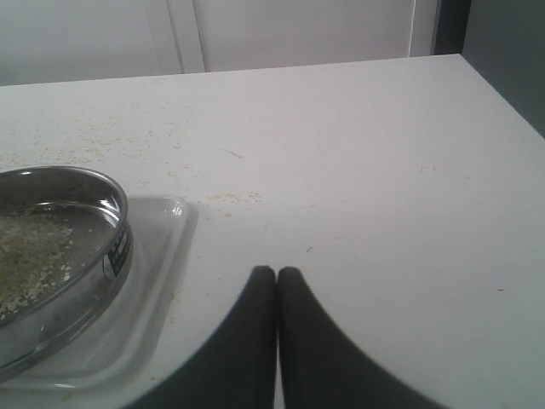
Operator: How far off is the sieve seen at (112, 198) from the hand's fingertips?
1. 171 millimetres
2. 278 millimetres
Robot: 2
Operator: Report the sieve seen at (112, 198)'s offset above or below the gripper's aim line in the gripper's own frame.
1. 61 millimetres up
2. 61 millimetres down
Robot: 2
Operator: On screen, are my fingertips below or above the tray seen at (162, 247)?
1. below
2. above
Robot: 1
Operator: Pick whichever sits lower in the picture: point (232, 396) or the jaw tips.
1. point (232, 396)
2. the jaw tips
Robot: 1
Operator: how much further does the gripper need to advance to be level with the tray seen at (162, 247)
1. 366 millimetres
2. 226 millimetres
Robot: 2
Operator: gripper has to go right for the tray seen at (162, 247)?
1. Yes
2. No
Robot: 2
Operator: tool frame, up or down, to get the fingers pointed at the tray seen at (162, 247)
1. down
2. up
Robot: 1
